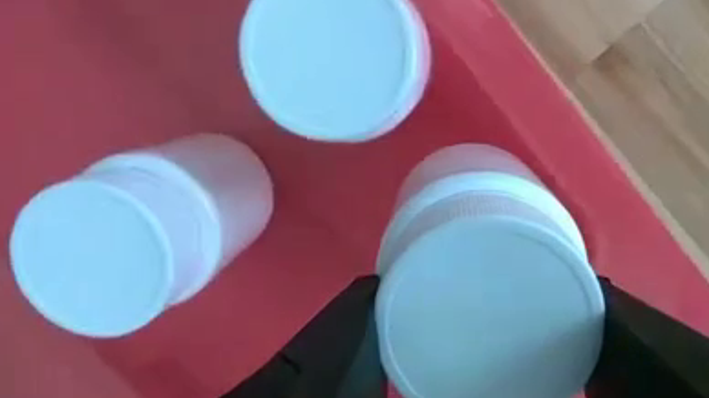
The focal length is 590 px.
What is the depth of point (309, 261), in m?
0.201
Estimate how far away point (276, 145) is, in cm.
19.4
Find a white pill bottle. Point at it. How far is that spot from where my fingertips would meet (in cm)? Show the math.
Where the fingertips would meet: pixel (490, 298), depth ≈ 10.9 cm
White pill bottle: pixel (490, 307), depth ≈ 8.8 cm
Ahead = object depth - fingertip depth = 8.8 - 10.9 = -2.1 cm
Right of the fingertips ≈ -0.2 cm
Down from the fingertips ≈ -0.2 cm
Total distance = √(ahead² + right² + down²) = √((-2.1)² + (-0.2)² + (-0.2)²) = 2.1 cm
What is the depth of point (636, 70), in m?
0.187
